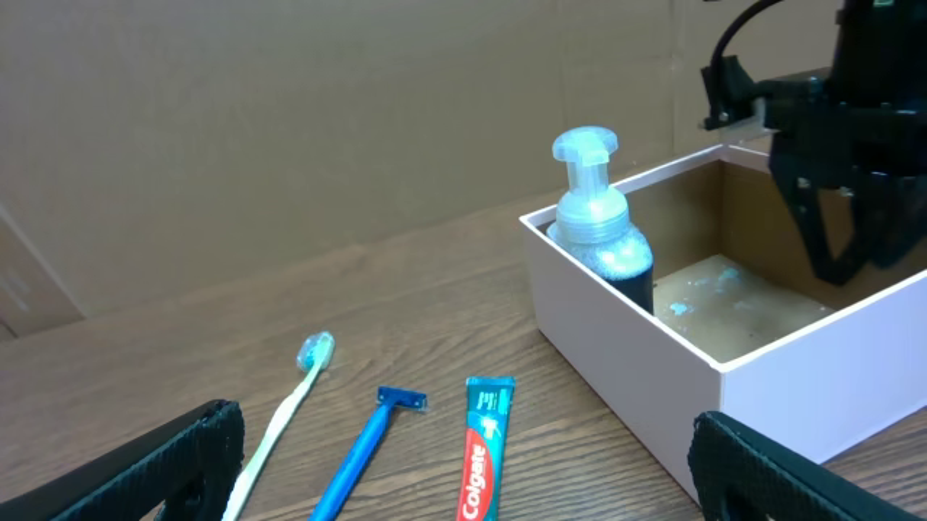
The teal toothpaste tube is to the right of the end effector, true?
yes

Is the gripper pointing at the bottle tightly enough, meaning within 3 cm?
no

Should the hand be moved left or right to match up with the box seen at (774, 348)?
right

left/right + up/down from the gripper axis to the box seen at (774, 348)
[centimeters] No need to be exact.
right by 12 and down by 4

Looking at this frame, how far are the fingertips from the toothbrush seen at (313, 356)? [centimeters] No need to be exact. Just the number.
34

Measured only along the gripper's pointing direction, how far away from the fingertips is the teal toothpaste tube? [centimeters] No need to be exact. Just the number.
19

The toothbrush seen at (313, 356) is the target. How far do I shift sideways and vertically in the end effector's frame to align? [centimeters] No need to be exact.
left by 13 and down by 18

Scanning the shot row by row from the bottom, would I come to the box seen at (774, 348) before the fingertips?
no

